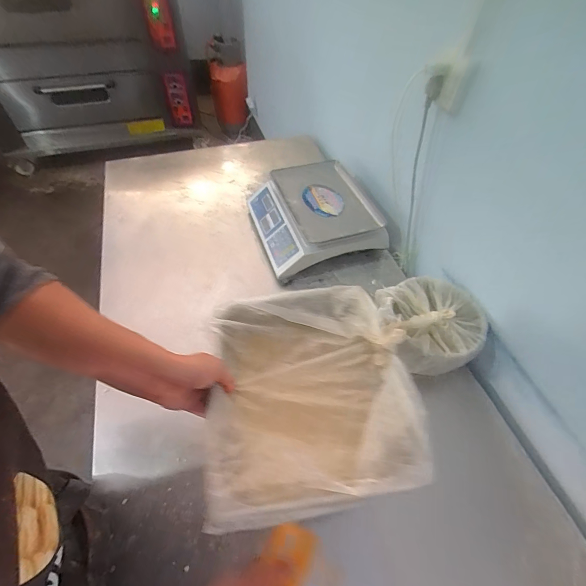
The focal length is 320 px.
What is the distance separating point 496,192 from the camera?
84.1cm

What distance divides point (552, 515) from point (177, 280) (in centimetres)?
93.7

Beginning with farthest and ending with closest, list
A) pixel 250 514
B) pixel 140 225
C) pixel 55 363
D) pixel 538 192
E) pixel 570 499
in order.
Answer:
pixel 140 225 > pixel 538 192 > pixel 570 499 > pixel 55 363 > pixel 250 514

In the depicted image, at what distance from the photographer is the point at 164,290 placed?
0.865 m

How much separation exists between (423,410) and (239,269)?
2.037 feet

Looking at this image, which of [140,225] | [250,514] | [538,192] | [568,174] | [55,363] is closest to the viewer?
[250,514]

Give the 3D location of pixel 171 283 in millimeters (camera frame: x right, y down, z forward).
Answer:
(-328, -26, 876)

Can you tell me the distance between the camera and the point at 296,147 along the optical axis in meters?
1.284

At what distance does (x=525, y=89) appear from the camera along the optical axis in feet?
1.825

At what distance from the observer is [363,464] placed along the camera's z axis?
0.389m

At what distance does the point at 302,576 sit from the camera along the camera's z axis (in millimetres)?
474

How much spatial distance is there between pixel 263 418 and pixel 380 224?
0.605m

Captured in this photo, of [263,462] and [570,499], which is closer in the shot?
[263,462]

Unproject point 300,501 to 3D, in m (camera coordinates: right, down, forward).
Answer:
(0.008, 0.233, 0.361)

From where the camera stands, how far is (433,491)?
0.628 m

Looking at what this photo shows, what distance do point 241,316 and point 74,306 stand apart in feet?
0.780

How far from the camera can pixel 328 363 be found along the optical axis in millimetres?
493

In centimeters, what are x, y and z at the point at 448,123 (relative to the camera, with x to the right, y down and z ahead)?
(34.9, -38.0, 72.6)

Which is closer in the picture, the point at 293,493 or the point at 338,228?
the point at 293,493

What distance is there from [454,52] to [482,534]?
82.9 centimetres

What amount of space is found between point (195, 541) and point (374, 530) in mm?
317

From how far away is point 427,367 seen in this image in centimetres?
67.9
